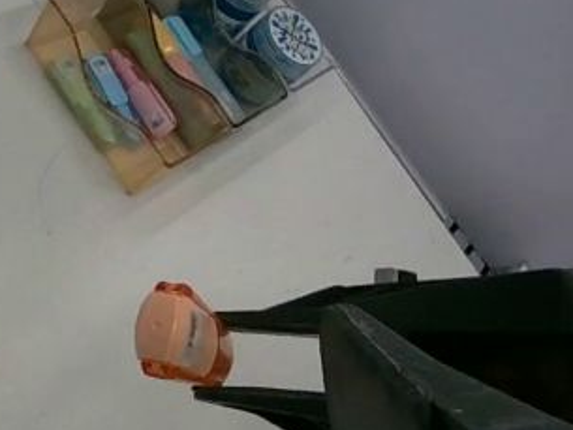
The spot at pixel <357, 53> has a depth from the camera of 85.4 centimetres.
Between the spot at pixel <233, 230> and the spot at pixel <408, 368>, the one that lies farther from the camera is the spot at pixel <233, 230>.
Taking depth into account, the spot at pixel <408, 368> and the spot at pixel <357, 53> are 77.6 centimetres apart.
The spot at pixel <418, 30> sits 80.7 centimetres from the camera.
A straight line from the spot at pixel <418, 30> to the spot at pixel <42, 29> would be 41.1 centimetres long.
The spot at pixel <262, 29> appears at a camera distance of 65.7 centimetres.
